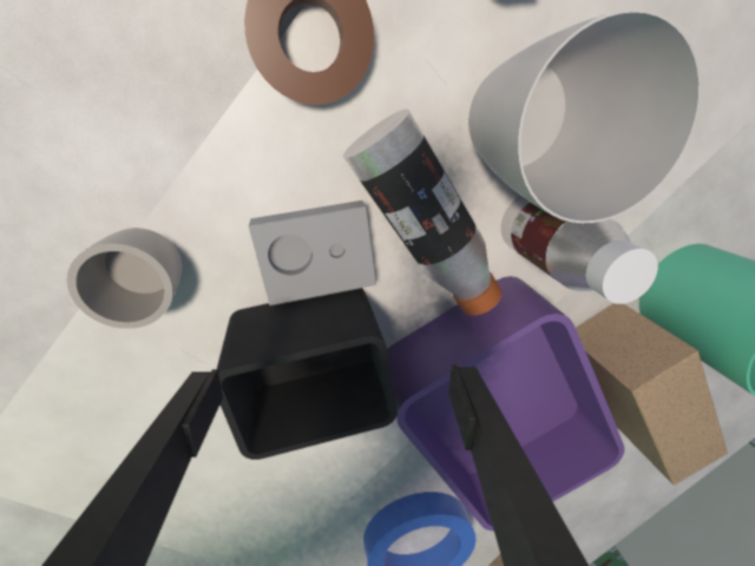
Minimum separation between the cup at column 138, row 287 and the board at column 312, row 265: 1.8 inches
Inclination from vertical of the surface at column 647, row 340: 0 degrees
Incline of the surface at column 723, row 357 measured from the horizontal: 89 degrees
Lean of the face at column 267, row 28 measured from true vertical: 90 degrees
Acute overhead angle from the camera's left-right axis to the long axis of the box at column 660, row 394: 57 degrees
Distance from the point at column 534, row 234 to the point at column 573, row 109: 3.2 inches
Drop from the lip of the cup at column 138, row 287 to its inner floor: 1.3 inches
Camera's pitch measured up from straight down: 27 degrees
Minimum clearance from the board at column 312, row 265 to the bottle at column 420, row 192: 0.2 inches
